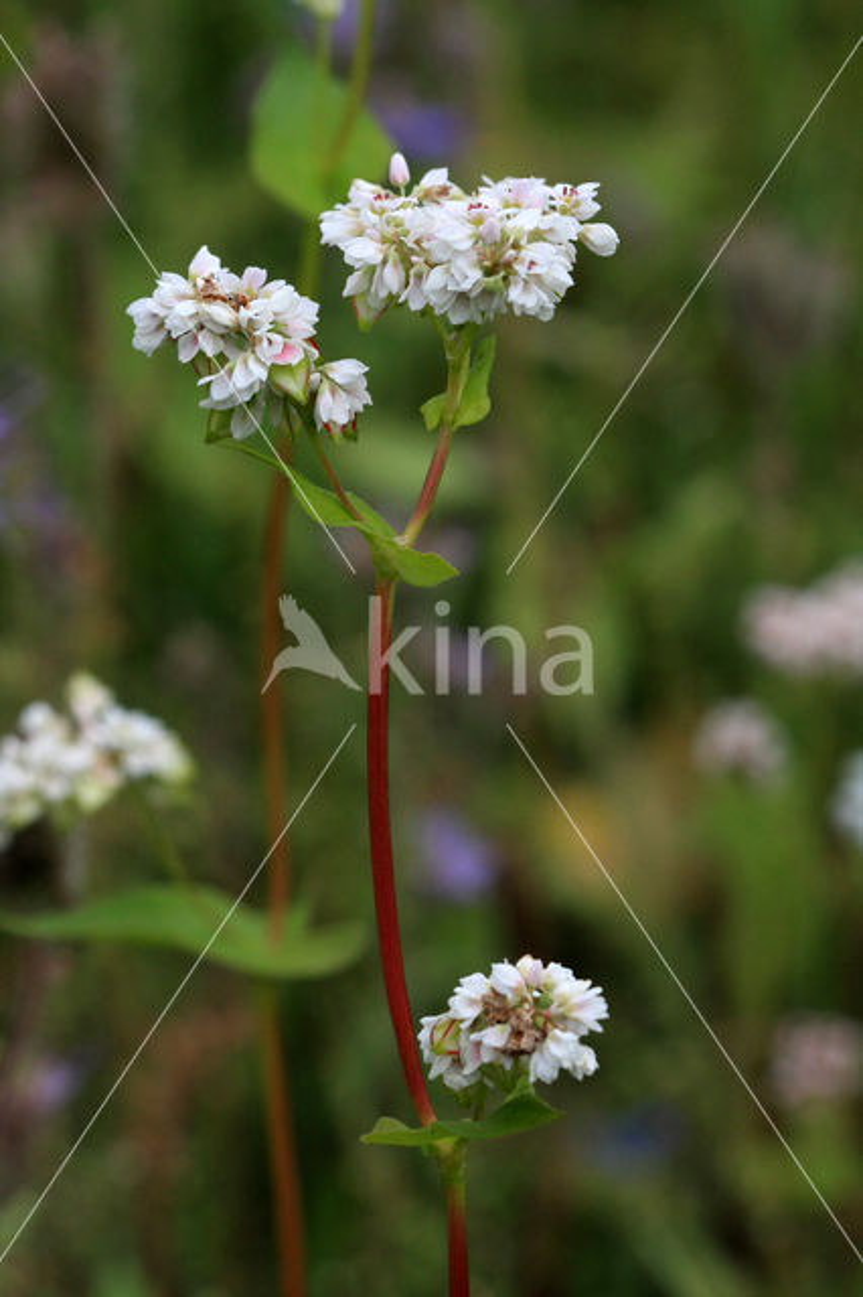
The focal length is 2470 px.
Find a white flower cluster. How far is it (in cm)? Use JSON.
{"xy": [464, 244], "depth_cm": 24.1}
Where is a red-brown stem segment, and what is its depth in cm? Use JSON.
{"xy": [387, 852], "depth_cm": 25.1}
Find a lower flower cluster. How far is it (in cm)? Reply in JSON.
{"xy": [248, 345], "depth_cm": 24.2}
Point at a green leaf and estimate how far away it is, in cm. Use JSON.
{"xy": [367, 525], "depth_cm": 24.3}
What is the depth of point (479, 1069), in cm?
24.2
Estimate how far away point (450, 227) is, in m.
0.241
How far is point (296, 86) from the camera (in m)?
0.336
